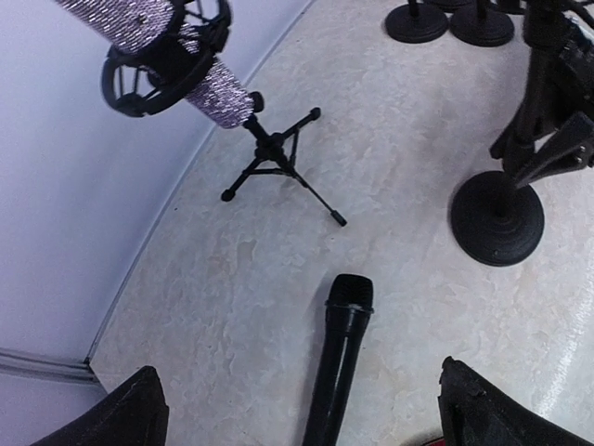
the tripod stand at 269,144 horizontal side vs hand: left
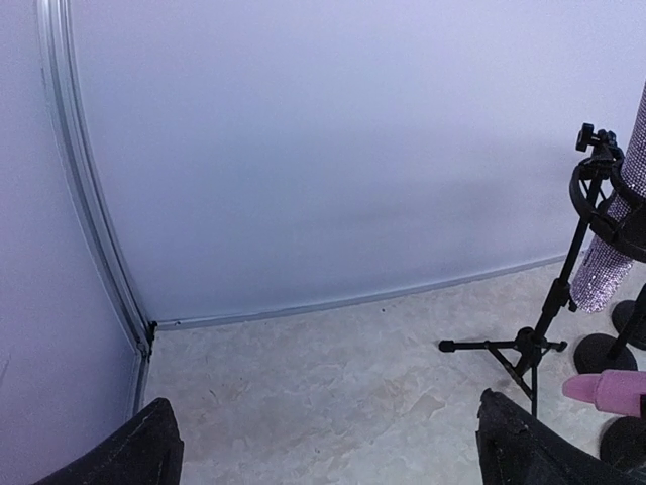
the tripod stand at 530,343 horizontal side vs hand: right
